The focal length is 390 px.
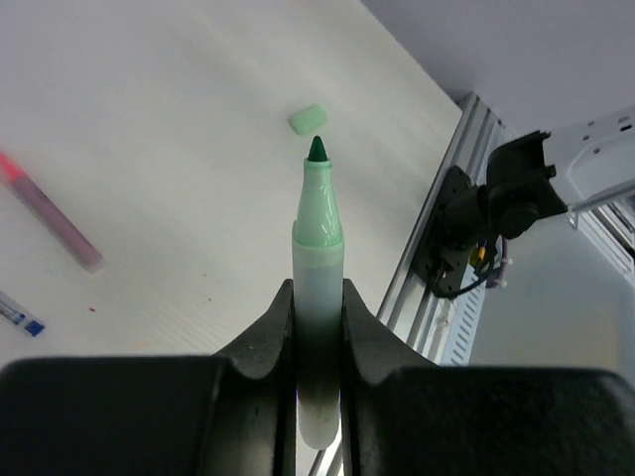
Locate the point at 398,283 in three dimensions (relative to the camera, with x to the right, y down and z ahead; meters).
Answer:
(0.083, 0.048, 0.428)

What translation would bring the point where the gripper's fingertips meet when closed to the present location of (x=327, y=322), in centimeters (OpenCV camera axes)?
(0.3, 0.5, -4.0)

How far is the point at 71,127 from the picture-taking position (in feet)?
0.977

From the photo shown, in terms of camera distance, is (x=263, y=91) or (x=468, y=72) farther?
(x=468, y=72)

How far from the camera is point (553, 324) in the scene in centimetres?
56.7

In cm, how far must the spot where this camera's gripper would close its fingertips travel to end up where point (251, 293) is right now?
19.4

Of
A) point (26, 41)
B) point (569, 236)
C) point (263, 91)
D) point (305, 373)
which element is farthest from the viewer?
point (569, 236)

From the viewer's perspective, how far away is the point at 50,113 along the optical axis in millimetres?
292

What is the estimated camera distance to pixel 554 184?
363mm

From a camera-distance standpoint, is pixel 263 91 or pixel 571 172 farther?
pixel 263 91

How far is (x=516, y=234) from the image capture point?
1.359 feet

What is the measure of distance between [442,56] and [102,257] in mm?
618

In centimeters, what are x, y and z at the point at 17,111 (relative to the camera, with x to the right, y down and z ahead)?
(-22.3, -9.3, 28.1)

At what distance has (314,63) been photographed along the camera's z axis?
477 mm

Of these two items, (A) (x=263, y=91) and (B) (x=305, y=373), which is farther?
(A) (x=263, y=91)

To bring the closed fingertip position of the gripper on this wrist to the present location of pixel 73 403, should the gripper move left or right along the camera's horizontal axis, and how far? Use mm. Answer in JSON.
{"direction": "left", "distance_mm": 20}

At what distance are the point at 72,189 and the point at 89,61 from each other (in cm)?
12.0

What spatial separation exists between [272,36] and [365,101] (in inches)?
5.49

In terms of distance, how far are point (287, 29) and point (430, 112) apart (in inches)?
9.54

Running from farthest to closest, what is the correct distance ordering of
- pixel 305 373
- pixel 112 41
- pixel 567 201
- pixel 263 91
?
pixel 263 91 → pixel 567 201 → pixel 112 41 → pixel 305 373

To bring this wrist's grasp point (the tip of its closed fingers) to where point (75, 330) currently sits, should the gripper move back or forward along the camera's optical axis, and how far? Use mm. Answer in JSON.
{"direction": "forward", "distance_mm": 106}

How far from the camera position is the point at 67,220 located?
0.272 m

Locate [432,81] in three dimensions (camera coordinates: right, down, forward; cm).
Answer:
(17.3, -25.1, 61.6)

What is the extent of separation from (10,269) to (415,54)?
656mm

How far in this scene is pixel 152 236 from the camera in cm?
30.3

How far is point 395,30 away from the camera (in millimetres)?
658

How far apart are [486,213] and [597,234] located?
0.476 m
